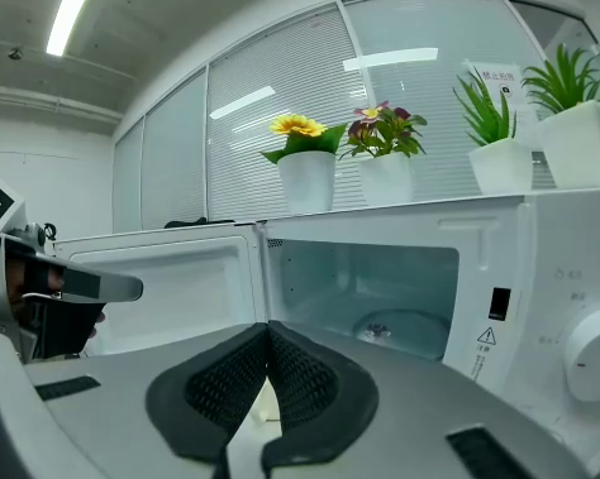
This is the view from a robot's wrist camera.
Operator: In terms of depth, which comes first from the camera: the point at column 298, row 297 or the point at column 257, row 51?
Robot: point at column 298, row 297
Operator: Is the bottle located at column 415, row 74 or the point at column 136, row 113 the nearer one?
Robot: bottle not found
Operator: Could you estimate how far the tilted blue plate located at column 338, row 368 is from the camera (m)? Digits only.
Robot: can't see any tilted blue plate
Operator: Give me the depth of the point at column 201, row 325. I need it in m. Digits only.
Robot: 0.292
Operator: What's the range from the camera to the cup located at column 266, row 403 (m)? Digits only.
Robot: 0.220
